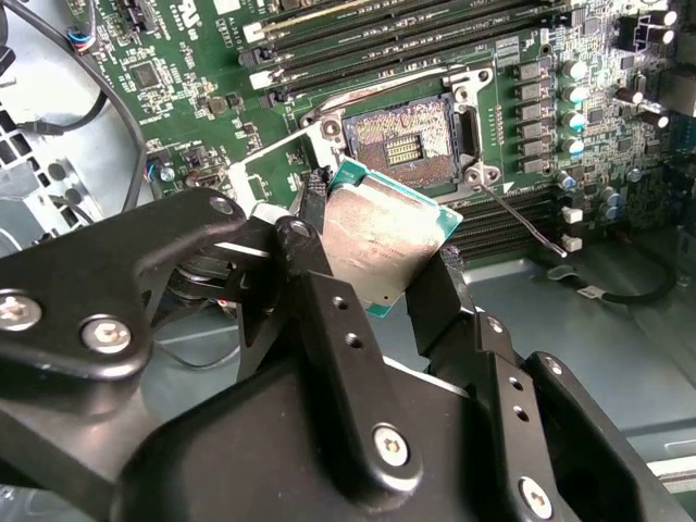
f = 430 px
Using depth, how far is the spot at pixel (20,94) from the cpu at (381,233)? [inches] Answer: 8.8 inches
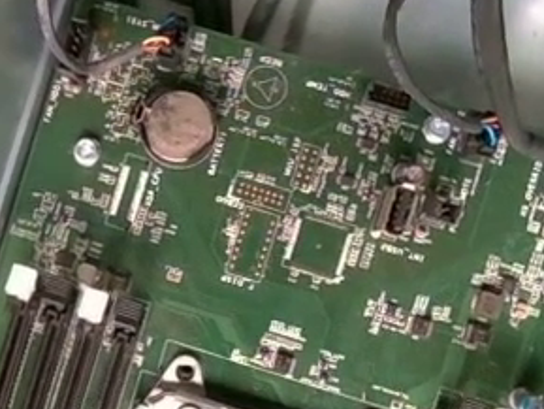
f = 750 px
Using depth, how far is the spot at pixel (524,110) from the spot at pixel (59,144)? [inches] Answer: 5.5 inches
